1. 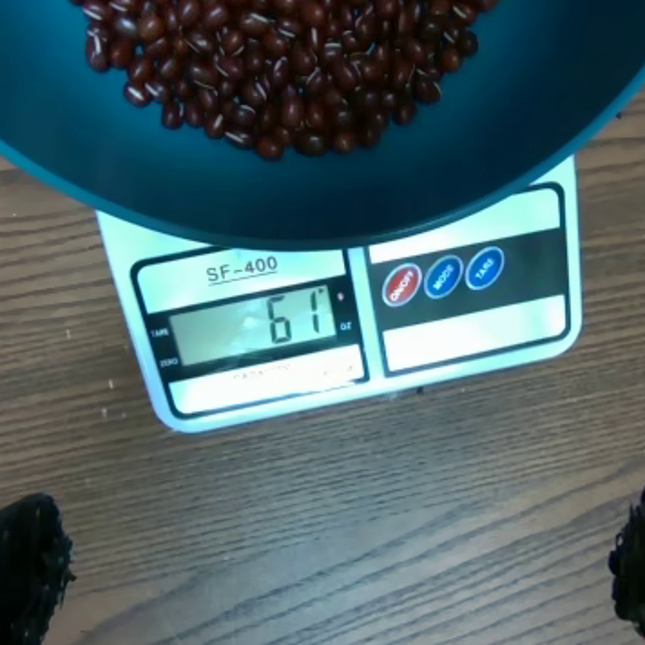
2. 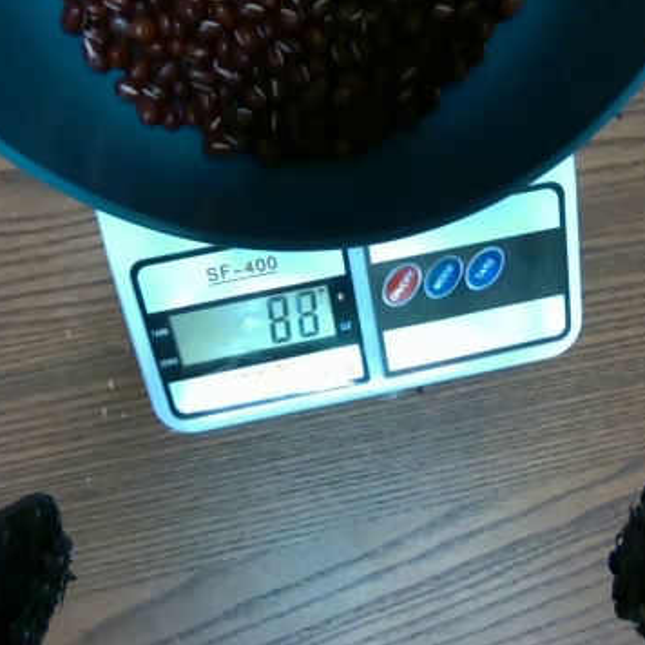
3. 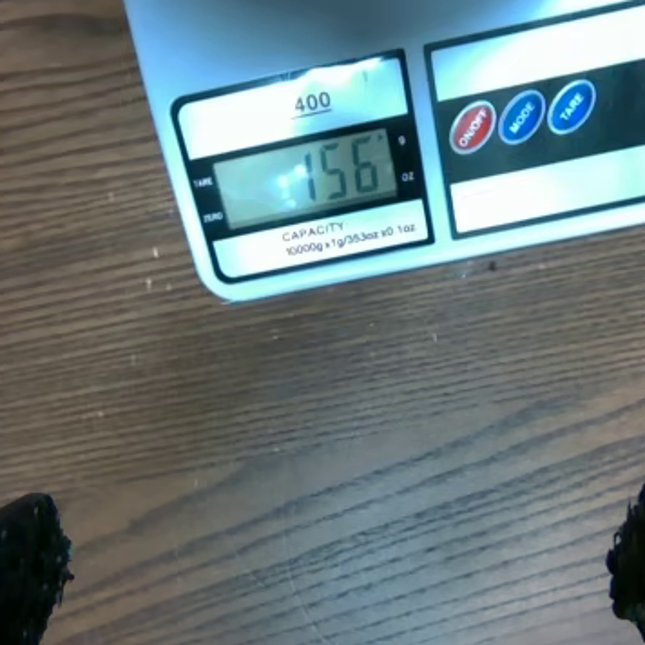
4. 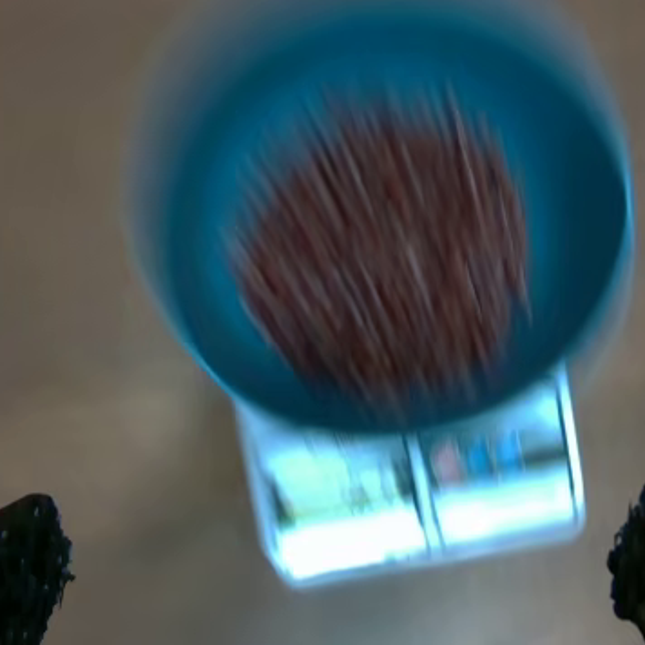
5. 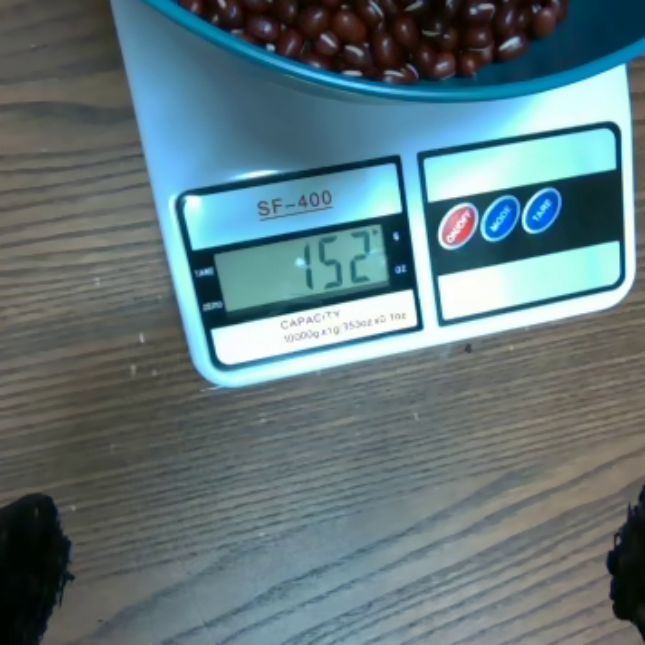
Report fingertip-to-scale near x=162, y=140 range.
Approximately 124 mm.
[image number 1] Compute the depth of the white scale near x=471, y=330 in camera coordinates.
205 mm from the camera.
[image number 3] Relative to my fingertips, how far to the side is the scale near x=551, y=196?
Estimate: 60 mm right.
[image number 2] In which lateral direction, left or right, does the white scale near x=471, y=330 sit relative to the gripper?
Going by the photo, right.
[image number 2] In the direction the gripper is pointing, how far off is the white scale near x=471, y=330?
112 mm from the fingertips.
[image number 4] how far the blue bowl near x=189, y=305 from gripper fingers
Approximately 128 mm.
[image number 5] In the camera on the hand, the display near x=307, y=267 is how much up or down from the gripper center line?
A correction of 7 mm up.
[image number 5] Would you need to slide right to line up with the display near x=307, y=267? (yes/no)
No
